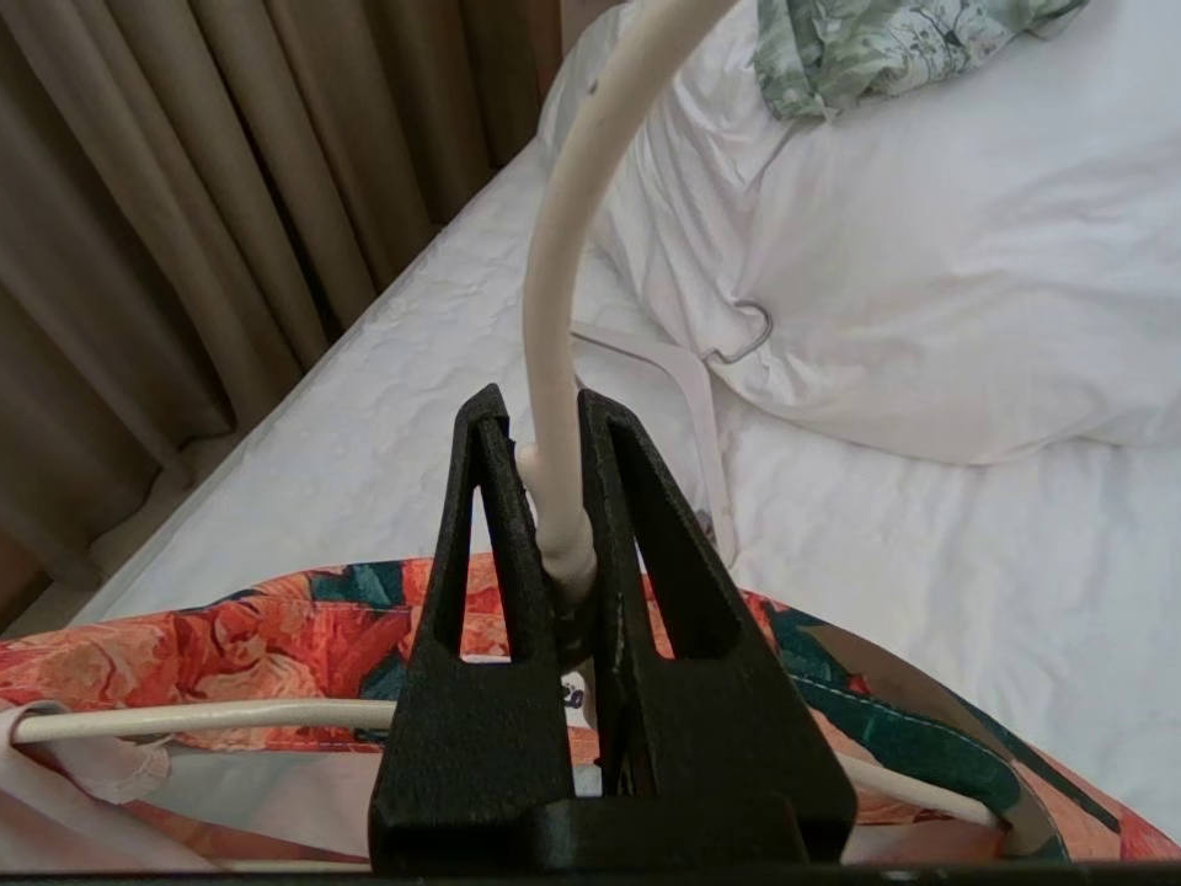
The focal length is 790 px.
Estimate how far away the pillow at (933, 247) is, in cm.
83.2
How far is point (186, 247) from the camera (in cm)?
149.4
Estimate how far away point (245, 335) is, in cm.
165.4
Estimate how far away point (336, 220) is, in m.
1.717
